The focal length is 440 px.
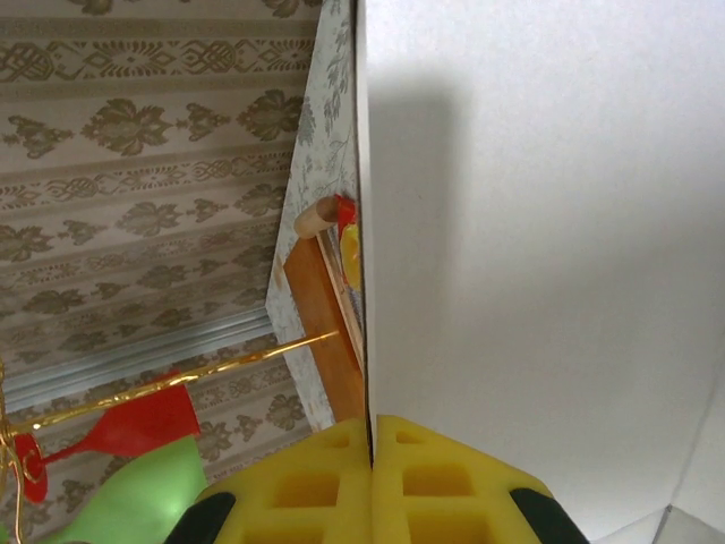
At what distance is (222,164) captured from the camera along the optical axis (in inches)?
19.20

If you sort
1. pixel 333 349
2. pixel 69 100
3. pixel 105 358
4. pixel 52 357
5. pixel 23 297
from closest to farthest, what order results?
pixel 69 100 → pixel 333 349 → pixel 23 297 → pixel 52 357 → pixel 105 358

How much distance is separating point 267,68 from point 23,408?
674mm

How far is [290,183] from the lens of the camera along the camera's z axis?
522 mm

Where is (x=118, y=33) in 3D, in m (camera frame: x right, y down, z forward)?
(-0.183, -0.176, 0.323)

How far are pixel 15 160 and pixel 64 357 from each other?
0.445 meters

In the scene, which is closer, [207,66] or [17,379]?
[207,66]

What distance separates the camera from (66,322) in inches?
24.63

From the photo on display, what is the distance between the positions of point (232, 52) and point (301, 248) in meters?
0.201

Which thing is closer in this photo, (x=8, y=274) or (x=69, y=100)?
(x=69, y=100)

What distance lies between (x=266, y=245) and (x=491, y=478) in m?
0.639

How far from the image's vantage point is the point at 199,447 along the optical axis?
0.747 metres

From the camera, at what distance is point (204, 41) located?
0.356 metres

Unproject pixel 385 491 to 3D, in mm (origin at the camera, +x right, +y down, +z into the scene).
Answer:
(3, 32, 63)

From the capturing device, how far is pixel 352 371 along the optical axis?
1.454 feet

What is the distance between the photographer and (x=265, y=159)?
50.7 cm

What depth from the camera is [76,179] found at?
0.422 m
